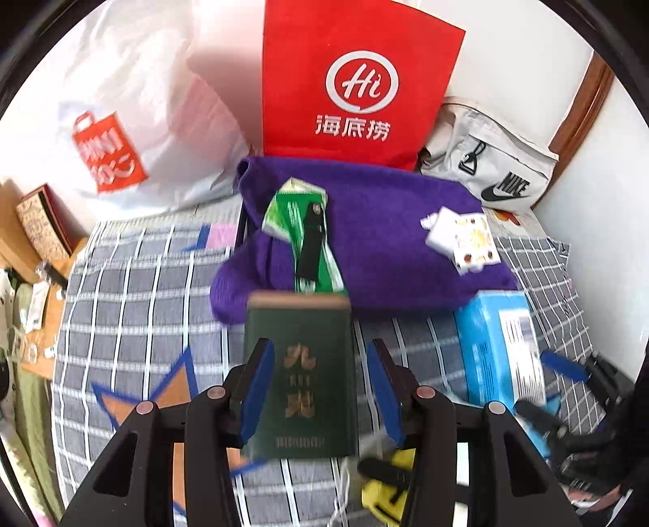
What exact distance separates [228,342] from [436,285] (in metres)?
0.236

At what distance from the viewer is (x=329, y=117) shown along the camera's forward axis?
0.841 feet

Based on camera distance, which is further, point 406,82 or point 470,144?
point 470,144

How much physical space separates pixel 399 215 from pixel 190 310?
0.932 ft

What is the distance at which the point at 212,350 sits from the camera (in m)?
0.209

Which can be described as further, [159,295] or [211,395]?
[159,295]

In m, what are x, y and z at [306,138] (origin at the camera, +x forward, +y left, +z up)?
(0.284, 0.018, 0.184)

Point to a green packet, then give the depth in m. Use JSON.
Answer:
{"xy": [300, 219], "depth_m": 0.252}

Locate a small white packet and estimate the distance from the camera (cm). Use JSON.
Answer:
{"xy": [463, 235], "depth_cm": 26.3}

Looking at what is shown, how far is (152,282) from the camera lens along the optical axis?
0.759 feet

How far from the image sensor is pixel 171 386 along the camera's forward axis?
186 mm

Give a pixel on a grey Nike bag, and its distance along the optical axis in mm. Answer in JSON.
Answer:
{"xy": [495, 170], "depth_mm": 311}

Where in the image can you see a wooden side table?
(53, 284)

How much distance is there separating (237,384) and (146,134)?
0.728 ft

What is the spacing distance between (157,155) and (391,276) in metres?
0.277

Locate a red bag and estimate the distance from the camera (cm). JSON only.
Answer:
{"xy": [353, 81], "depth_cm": 21.3}

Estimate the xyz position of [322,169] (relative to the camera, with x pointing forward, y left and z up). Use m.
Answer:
(0.313, -0.002, 0.151)

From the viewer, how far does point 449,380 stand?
0.736 feet

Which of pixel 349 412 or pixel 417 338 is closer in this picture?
pixel 349 412

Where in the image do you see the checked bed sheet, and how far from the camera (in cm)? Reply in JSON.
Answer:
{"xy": [134, 304], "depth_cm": 21.6}

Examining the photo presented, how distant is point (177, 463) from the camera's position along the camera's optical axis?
0.495 feet

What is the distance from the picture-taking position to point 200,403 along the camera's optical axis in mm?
67

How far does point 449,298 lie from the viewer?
0.758 feet
